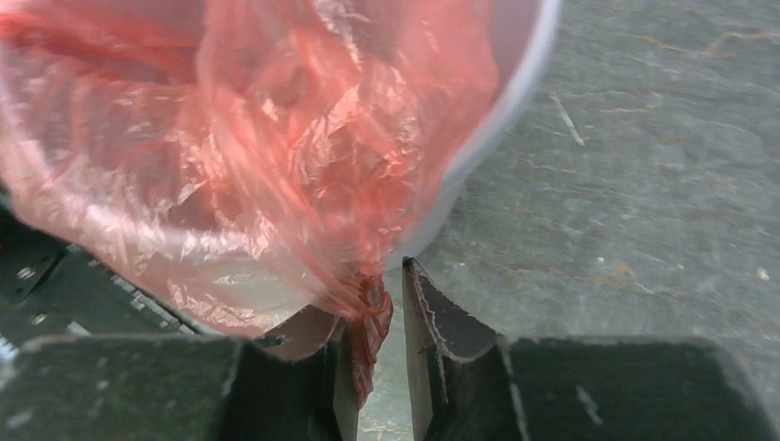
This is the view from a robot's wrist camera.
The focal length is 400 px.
left or right to line up w/ the bin located at (515, 84)?
Answer: Compared with the jaws, the bin located at (515, 84) is off to the right.
How much further along its pointing direction must the tool tip go to reach the level of the bin located at (515, 84) (cm)? A rough figure will do.
Answer: Counting only the direction the gripper points, the bin located at (515, 84) is ahead of the jaw tips by 5 cm.
